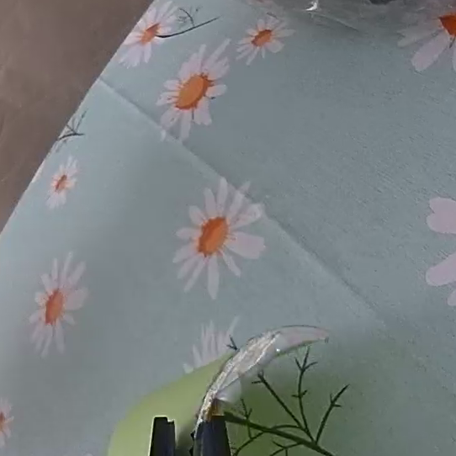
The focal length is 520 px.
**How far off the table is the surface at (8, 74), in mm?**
20 mm

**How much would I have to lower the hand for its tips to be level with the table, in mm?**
57 mm

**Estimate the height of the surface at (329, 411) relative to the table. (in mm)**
0 mm

